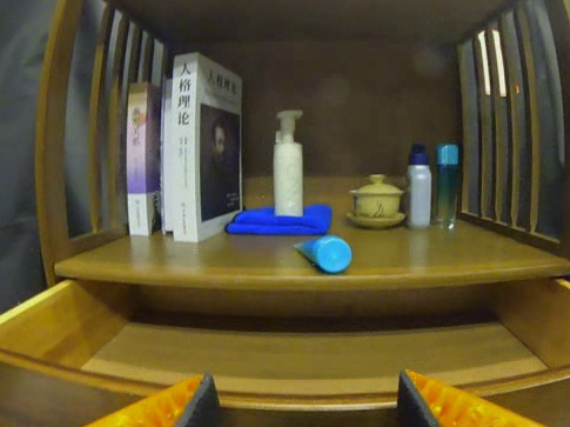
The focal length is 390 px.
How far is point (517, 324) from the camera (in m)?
0.390
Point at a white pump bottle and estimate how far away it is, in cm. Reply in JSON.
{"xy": [286, 149], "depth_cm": 56.2}
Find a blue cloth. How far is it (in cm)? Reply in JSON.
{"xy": [254, 220], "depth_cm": 52.7}
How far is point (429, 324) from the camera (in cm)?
45.2
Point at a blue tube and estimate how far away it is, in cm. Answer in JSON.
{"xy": [327, 252], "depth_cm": 33.4}
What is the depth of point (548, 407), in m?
0.161
